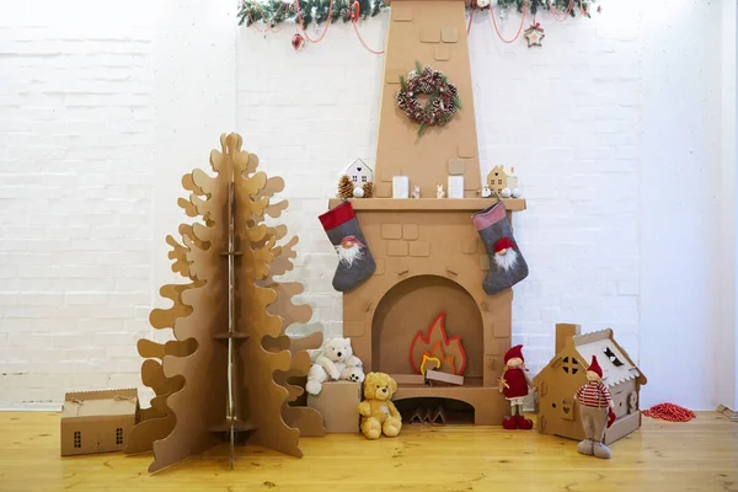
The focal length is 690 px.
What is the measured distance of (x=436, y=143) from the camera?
12.3ft

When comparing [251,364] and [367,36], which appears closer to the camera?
[251,364]

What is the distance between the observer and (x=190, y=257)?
3.03 meters

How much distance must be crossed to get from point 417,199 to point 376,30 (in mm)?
1067

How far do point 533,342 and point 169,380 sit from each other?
6.61 ft

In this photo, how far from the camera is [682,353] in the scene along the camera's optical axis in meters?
3.97

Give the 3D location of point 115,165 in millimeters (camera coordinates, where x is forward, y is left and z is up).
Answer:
(3977, 1471, 467)

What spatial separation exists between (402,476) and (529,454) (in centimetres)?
66

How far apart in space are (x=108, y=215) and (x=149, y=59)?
0.93m

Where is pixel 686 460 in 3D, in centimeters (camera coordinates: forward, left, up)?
(304, -141, -95)

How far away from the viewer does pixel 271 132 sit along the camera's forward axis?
3.96 m

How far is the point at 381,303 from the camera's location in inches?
152

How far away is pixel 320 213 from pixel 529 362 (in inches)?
58.0

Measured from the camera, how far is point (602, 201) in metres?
3.96

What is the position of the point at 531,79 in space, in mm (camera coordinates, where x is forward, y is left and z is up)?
(3945, -936, 957)

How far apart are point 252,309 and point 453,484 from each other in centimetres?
118

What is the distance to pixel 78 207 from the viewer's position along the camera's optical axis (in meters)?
3.97

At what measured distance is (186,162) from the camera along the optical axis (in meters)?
3.95

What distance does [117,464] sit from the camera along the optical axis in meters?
3.02

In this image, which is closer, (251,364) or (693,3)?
(251,364)

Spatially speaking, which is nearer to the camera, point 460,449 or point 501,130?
point 460,449
